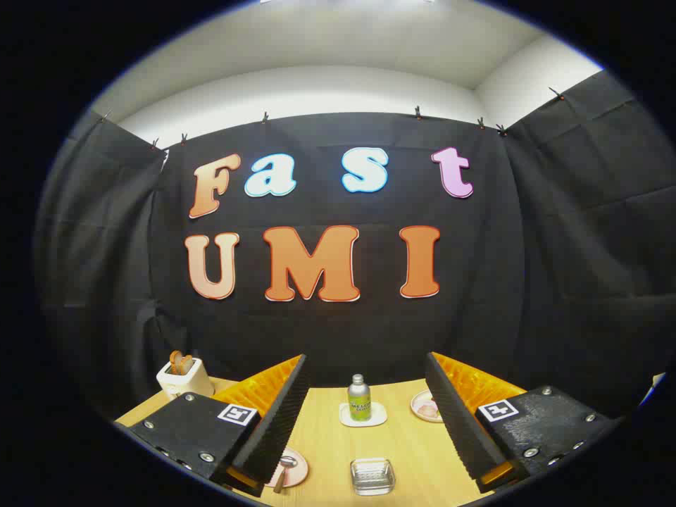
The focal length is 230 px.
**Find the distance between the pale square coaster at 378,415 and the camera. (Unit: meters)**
0.489 m

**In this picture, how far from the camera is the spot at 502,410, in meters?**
0.048 m

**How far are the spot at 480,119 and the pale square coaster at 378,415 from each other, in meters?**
1.549 m

